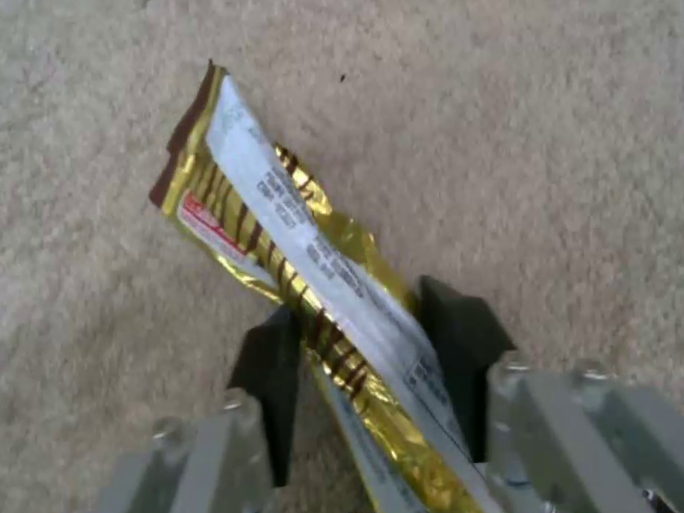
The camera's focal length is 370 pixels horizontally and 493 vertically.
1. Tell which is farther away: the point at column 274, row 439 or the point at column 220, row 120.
The point at column 220, row 120.
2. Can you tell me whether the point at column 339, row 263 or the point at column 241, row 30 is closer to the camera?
The point at column 339, row 263.
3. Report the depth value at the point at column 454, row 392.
~9.6cm.
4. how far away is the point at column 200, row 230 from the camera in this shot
~13.6cm.
